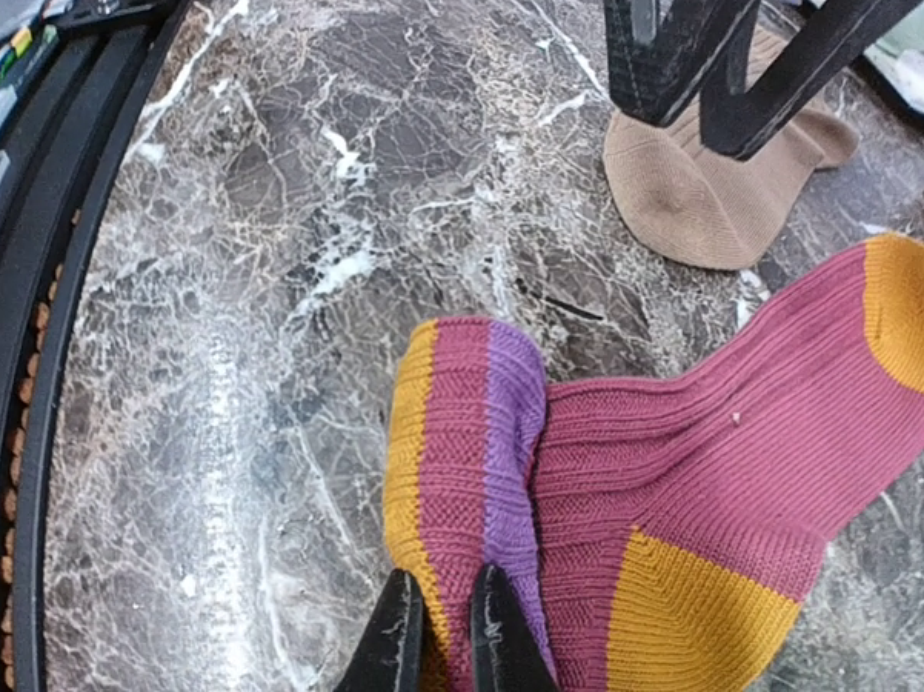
- If the goal is to get the tan sock at (706, 185) nearer the photo's vertical midline, should I tap its right or left side?
- Right.
- If the gripper sweeps from the far left of the camera view to the far right, does it pass the red sock at (721, 463) before or after passing its current position?
- After.
- Rotating the image by a full turn, which half holds the red sock at (721, 463), left or right?
- Right.
